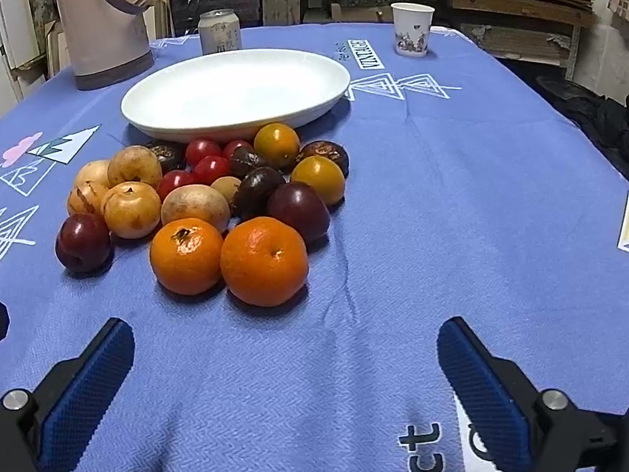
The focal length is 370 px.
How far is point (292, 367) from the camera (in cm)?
17.2
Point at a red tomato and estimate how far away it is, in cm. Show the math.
Location: (211, 168)
Endpoints: (195, 177), (227, 160)
Size in pixels = sqrt((227 - 195)^2 + (177 - 160)^2) = 36 px
Actual size ≈ 2.8 cm
Depth = focal length * actual size / size in pixels = 370 * 2.8 / 36 = 28.8 cm
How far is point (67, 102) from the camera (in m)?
0.532
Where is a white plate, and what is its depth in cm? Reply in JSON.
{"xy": [222, 94], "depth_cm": 43.9}
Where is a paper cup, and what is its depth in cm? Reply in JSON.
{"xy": [412, 18], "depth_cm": 50.0}
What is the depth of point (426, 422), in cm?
13.9
